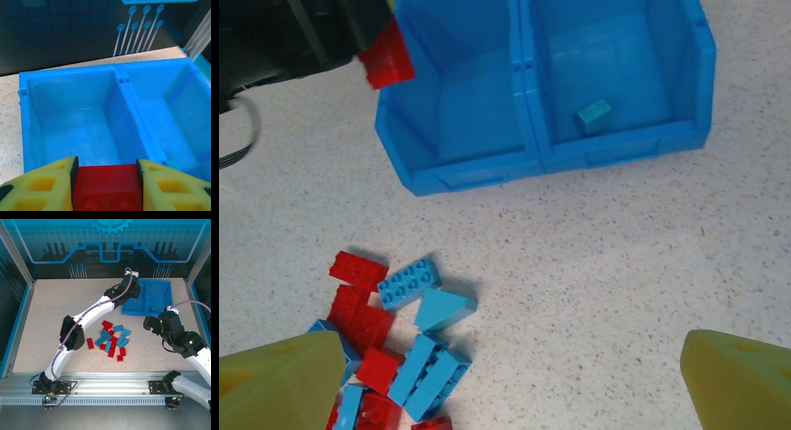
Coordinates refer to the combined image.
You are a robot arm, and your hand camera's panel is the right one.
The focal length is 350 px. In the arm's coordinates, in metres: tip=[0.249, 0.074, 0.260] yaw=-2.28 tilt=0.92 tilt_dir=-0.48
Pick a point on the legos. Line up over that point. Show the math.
Legos: pixel (409, 284)
Spot straight below the gripper: (589, 368)
Gap right in the picture ≈ -0.177 m
Gap up in the picture ≈ 0.083 m
Picture right, in the arm's axes = (cos(yaw), sin(yaw)) = (cos(-2.28), sin(-2.28)) = (-0.651, -0.759)
Picture up, in the arm's axes = (-sin(yaw), cos(yaw)) = (0.759, -0.651)
Move = gap right × picture right + gap up × picture up = -0.177 × (-0.651, -0.759) + 0.083 × (0.759, -0.651) = (0.178, 0.080) m
Target = tip + move = (0.249, 0.074) + (0.178, 0.080) = (0.427, 0.154) m
Length of the move = √(0.178² + 0.080²) = 0.195 m
Lined up already (within 0.02 m)? 0.195 ≥ 0.02, so no
